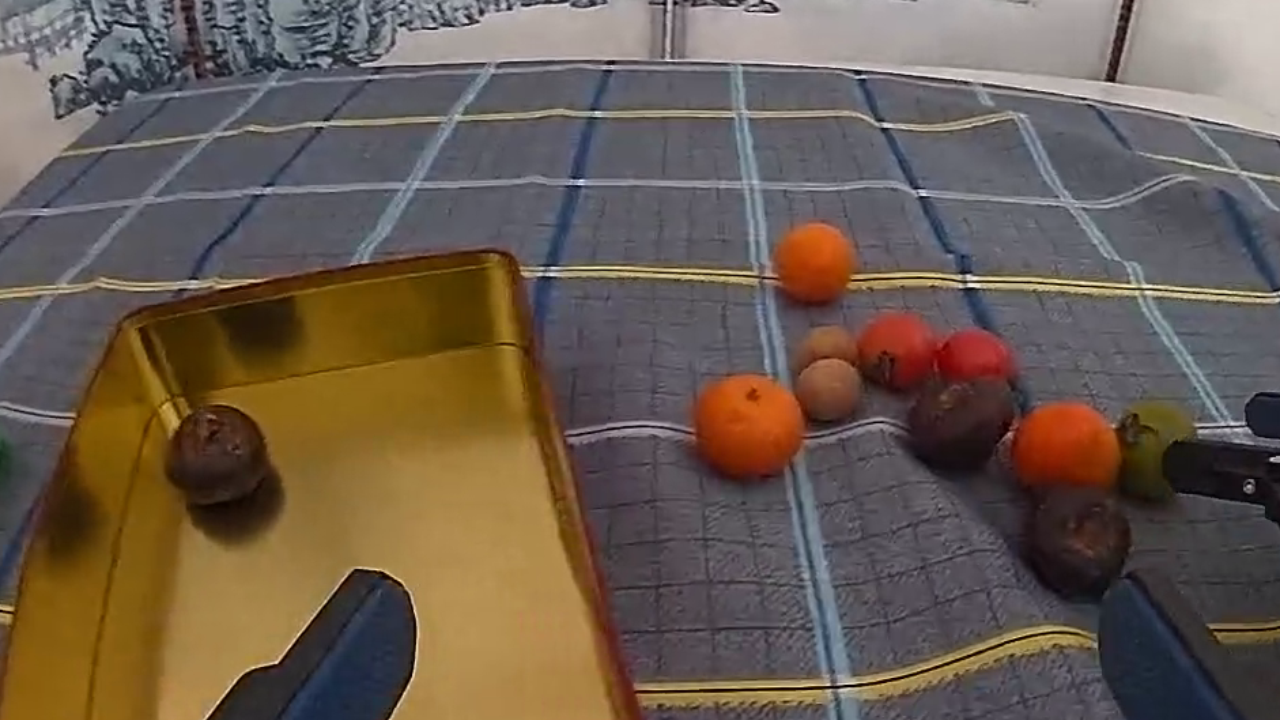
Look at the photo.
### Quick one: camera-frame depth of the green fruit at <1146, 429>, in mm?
288

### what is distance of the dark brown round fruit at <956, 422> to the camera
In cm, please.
30

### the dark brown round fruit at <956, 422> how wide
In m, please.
0.04

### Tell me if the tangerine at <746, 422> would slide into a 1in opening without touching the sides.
no

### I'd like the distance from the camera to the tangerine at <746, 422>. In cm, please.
29

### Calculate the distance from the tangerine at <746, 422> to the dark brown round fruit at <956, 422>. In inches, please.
3

